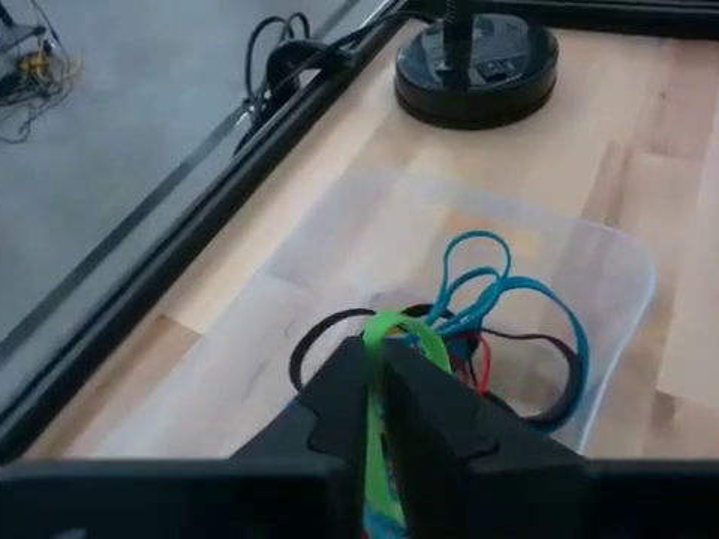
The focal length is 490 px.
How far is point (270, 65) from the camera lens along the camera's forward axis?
16.72 inches

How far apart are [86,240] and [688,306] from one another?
180.9 centimetres

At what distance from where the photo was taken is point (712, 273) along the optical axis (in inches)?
10.58

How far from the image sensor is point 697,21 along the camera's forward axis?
1.312 ft

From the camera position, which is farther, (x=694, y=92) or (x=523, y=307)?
(x=694, y=92)

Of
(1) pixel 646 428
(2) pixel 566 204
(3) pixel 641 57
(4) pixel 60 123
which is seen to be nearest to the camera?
(1) pixel 646 428

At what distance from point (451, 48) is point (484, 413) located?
1.262ft

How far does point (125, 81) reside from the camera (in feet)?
7.636

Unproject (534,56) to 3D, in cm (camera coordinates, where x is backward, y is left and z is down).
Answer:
(-37.7, -13.2, -16.2)

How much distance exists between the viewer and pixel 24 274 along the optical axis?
5.228ft

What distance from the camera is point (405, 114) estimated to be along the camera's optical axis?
1.295ft

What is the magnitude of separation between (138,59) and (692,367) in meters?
2.813

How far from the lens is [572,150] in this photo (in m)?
0.343

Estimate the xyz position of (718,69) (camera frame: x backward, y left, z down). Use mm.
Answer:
(-376, -266, -149)

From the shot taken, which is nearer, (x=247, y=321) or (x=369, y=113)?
(x=247, y=321)

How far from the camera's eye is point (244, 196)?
1.153 feet

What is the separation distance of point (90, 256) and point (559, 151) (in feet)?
5.391
